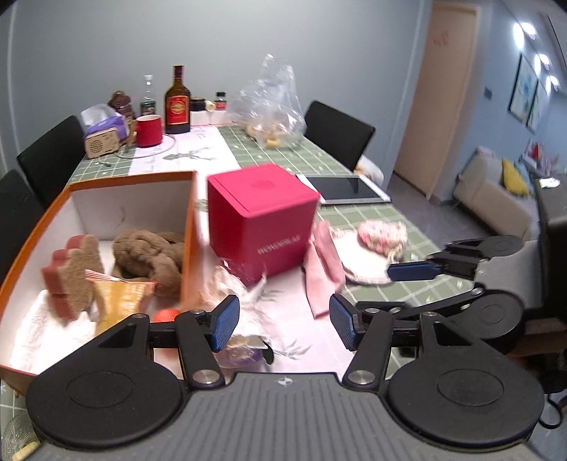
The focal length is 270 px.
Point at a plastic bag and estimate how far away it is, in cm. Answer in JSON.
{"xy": [266, 107], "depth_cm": 73.8}
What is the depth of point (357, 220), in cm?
52.6
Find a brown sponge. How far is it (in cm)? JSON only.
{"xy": [67, 287], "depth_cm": 20.8}
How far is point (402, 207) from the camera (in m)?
2.197
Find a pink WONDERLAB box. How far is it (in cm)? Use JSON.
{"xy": [260, 209], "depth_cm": 29.6}
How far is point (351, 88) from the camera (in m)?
1.182
